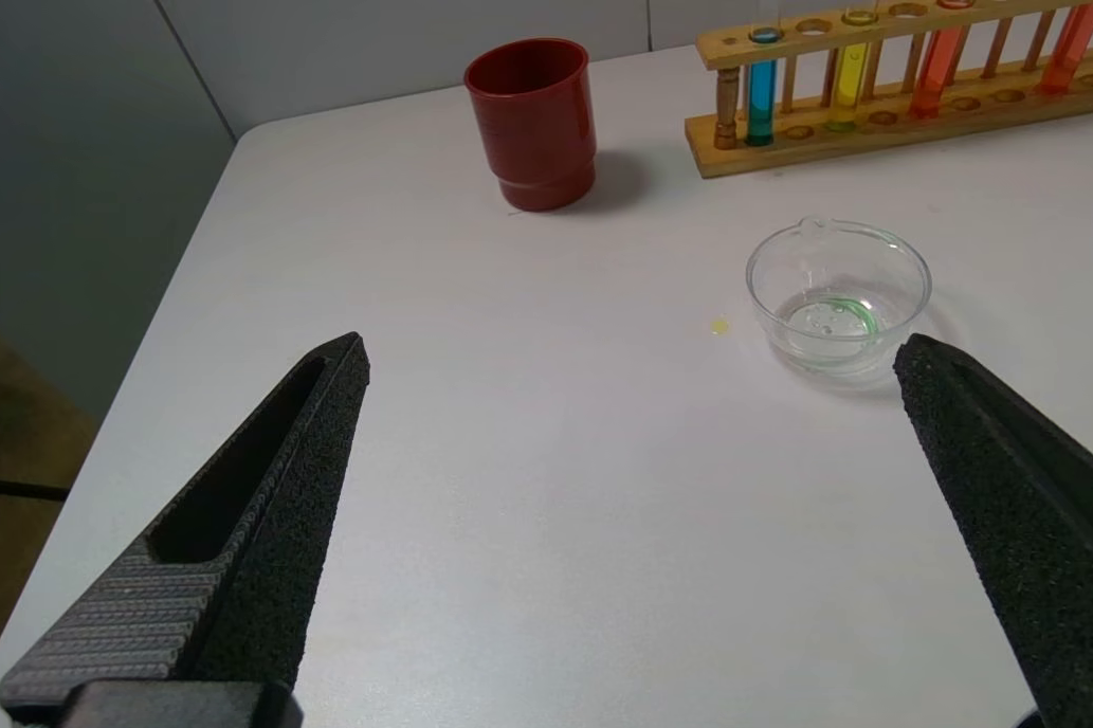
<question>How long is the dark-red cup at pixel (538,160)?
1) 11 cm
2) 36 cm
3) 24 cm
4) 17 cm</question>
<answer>1</answer>
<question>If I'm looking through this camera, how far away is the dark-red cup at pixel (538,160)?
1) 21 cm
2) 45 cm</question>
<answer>2</answer>
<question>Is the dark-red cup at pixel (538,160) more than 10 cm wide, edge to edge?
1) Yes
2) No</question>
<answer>2</answer>
